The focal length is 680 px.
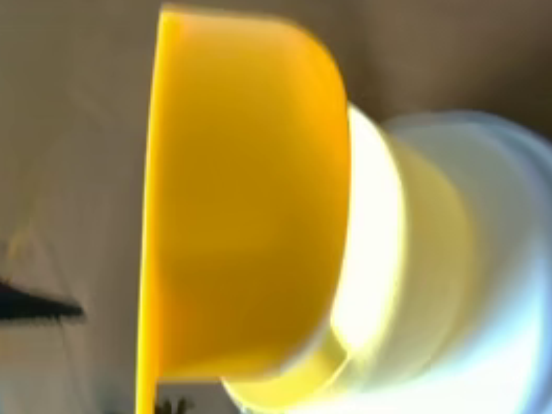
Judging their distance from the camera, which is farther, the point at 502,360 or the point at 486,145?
the point at 486,145

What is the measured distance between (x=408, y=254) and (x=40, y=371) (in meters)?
0.647

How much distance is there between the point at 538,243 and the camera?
232 millimetres

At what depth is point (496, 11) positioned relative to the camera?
321 millimetres

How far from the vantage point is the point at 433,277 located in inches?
9.05

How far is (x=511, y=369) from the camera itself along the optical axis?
0.230 m

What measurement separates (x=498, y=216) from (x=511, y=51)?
3.83 inches

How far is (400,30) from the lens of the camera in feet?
1.213

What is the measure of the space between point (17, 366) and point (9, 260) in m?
0.209

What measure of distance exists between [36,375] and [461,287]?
653 millimetres

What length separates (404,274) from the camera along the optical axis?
217mm

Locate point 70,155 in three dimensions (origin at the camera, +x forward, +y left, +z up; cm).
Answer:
(84.4, 26.4, 6.7)

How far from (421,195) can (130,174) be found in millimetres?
455

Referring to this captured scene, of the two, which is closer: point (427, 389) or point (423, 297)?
point (423, 297)

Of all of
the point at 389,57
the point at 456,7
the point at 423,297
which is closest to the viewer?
the point at 423,297

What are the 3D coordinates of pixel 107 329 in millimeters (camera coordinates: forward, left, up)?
(612, 156, -114)

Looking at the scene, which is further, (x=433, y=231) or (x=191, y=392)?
(x=191, y=392)

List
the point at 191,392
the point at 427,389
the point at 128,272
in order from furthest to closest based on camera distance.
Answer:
the point at 128,272, the point at 191,392, the point at 427,389

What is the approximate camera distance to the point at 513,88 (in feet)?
0.996

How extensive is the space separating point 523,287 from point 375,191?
2.13 inches

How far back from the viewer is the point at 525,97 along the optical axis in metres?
0.297

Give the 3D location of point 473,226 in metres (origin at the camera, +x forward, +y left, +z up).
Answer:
(0.248, -0.064, -0.007)

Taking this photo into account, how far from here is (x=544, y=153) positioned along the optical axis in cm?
25.6
